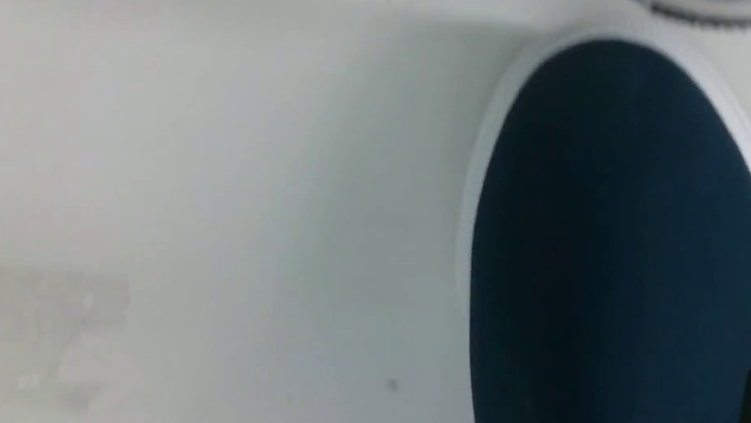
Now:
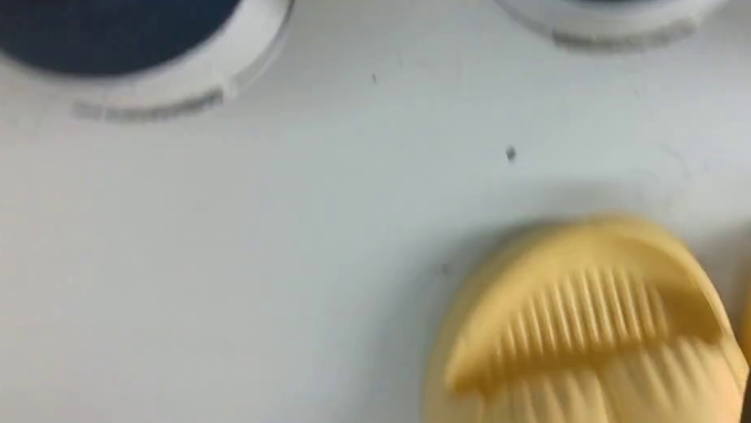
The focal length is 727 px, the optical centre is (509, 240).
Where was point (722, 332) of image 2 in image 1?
out of view
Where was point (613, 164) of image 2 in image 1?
out of view
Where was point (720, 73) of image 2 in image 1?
out of view
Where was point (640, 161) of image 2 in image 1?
out of view
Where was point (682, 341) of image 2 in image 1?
out of view
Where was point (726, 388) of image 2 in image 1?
out of view
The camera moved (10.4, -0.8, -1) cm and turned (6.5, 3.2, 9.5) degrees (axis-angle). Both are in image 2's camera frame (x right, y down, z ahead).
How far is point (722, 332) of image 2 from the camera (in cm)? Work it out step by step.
Same point in image 1: out of view, so can't triangulate
Depth ≈ 22.2 cm
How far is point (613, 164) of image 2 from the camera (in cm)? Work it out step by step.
Same point in image 1: out of view, so can't triangulate
Depth ≈ 24.9 cm
